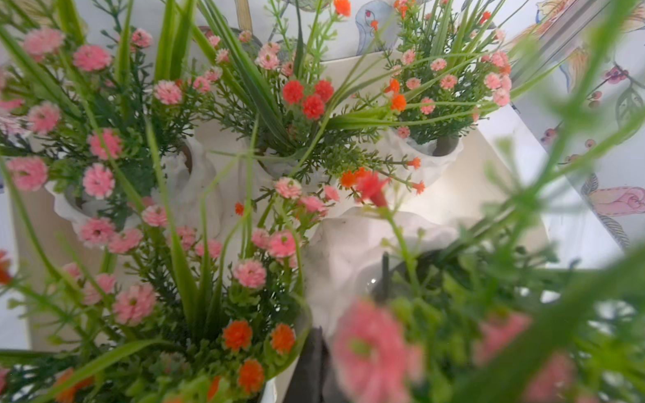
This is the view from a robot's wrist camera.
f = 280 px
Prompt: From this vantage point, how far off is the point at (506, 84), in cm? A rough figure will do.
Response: roughly 18 cm

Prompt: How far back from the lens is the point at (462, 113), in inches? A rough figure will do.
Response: roughly 7 in

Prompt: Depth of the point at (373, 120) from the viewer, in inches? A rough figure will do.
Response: roughly 6 in

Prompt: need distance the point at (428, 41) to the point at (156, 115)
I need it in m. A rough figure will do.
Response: roughly 0.19 m

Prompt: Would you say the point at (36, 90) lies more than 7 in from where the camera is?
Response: no

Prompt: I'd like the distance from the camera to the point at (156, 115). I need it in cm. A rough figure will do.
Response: roughly 12 cm

